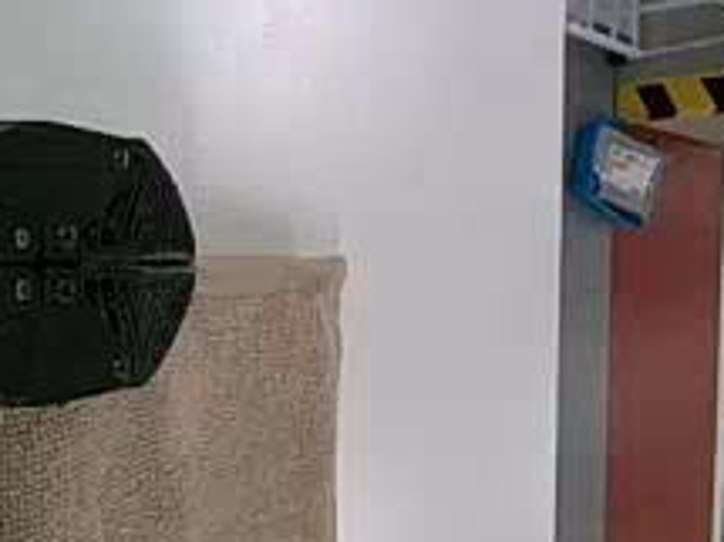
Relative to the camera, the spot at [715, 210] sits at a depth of 2.54 m.
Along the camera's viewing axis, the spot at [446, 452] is 0.35 m out.
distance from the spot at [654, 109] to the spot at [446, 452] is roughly 1.83 m
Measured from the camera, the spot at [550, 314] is 0.40 m away.
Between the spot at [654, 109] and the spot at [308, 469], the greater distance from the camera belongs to the spot at [654, 109].
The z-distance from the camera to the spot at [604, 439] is 2.04 m.
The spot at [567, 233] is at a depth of 1.87 m.
